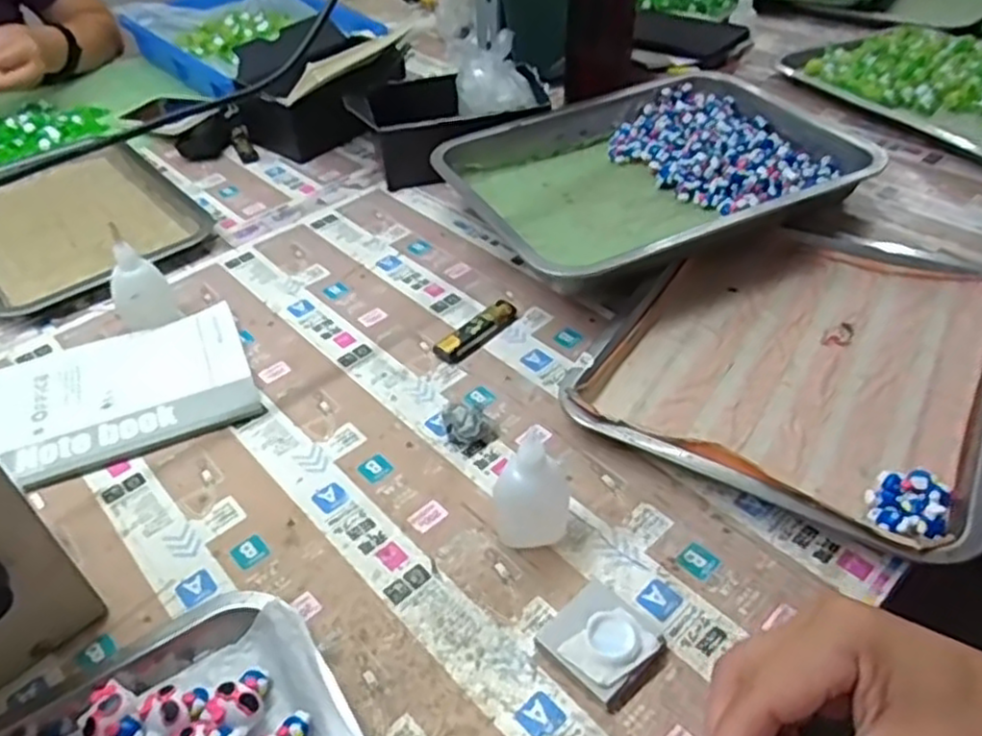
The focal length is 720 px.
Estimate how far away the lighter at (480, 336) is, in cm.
58.7
